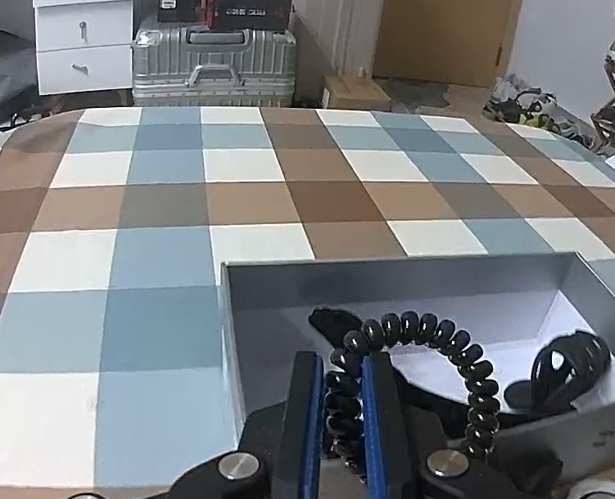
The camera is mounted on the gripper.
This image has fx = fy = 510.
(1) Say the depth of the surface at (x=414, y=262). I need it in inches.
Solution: 8.6 inches
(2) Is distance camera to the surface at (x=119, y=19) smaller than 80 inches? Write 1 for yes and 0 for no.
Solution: 1
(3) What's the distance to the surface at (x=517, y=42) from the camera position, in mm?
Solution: 2196 millimeters
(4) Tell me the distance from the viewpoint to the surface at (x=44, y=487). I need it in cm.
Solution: 16.9 centimeters
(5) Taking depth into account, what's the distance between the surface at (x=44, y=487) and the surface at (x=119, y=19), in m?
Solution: 1.570 meters
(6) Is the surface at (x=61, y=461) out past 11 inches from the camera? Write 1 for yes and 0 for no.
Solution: 0
